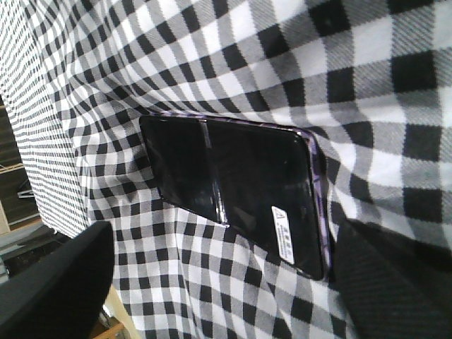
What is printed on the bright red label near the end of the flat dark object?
The label on the dark object is white, not red, and its print is too small to read.

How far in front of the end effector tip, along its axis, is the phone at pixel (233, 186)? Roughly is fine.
0.07 m

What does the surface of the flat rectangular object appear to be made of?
It seems to be made of smooth, glossy plastic or glass.

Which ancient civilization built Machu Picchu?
The Inca

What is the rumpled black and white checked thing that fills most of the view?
A piece of cloth

